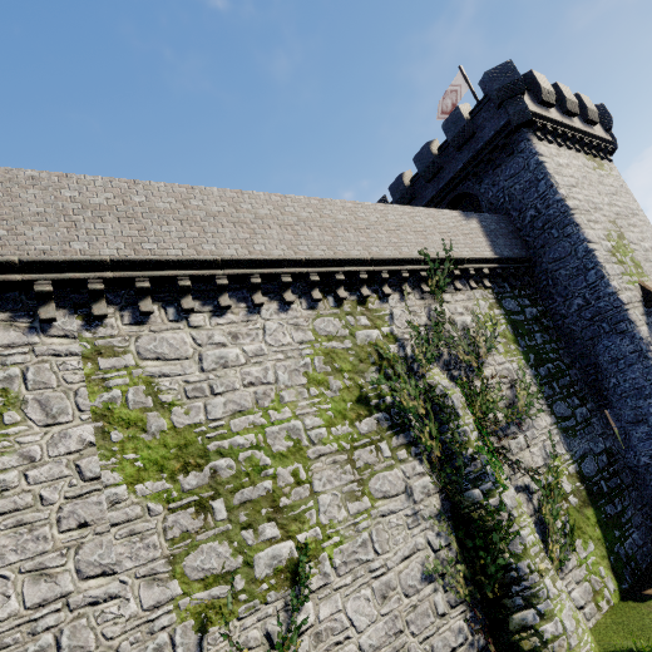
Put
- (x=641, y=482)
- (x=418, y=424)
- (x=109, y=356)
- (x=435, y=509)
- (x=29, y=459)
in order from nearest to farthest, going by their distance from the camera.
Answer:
(x=29, y=459), (x=109, y=356), (x=435, y=509), (x=418, y=424), (x=641, y=482)

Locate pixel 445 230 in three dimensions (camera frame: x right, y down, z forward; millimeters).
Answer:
(5175, -4086, 17343)

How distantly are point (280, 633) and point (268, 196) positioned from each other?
467 inches

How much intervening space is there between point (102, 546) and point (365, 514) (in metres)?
6.14

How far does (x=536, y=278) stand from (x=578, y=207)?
3706 mm

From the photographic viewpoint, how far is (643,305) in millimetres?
17869

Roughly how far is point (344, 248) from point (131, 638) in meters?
11.5

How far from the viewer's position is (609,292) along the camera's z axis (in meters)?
17.3

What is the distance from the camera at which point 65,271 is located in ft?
30.8

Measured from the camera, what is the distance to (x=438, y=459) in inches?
491

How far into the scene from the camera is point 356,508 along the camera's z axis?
10486mm

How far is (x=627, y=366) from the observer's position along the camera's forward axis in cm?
1663

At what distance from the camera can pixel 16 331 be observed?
873 centimetres

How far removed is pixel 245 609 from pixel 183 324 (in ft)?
22.2

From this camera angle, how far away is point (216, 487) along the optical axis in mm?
9148

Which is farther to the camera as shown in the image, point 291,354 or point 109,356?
point 291,354

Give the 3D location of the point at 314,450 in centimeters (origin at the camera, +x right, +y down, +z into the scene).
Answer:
(-31, 338, 1065)

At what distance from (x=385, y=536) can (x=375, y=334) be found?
6.16m

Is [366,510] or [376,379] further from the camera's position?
[376,379]

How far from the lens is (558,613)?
10494mm

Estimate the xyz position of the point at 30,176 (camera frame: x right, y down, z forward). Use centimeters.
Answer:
(-695, -350, 986)

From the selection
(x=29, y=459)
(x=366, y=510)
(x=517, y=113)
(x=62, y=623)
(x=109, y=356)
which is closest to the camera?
(x=62, y=623)

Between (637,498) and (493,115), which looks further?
(493,115)
